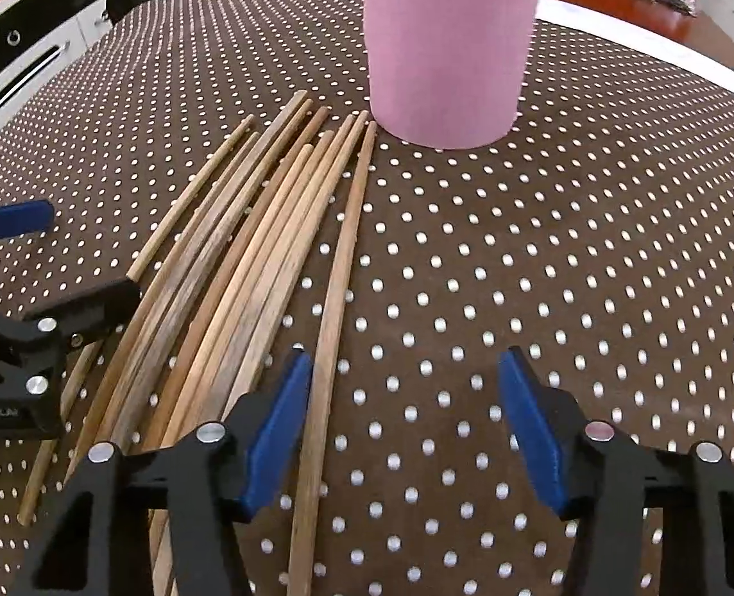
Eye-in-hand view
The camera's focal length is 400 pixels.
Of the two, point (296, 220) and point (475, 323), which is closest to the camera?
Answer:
point (475, 323)
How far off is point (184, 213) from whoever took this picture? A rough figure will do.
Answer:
17 cm
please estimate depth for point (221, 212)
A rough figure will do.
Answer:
16 cm
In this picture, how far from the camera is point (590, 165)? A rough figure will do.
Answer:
17 cm
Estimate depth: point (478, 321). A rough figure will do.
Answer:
14 cm
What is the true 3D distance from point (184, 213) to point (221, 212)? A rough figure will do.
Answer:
2 cm
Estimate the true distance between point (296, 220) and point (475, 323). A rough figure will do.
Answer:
8 cm
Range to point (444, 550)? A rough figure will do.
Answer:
10 cm
